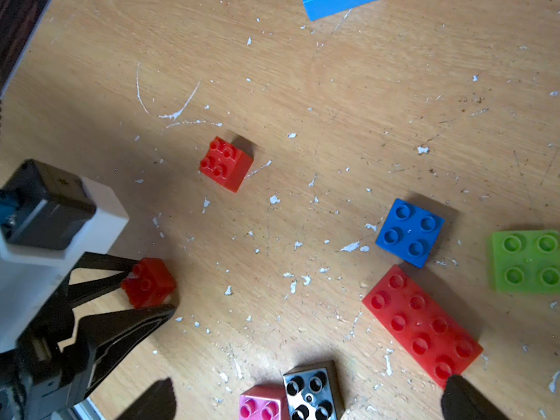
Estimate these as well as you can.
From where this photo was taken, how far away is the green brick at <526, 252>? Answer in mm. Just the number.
165
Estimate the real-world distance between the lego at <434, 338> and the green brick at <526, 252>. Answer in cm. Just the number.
6.7
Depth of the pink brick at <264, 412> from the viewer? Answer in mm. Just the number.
197
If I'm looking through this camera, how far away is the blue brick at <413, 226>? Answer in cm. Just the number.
18.7
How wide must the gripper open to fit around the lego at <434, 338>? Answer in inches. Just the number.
1.2
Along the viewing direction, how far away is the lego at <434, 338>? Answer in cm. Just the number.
17.3
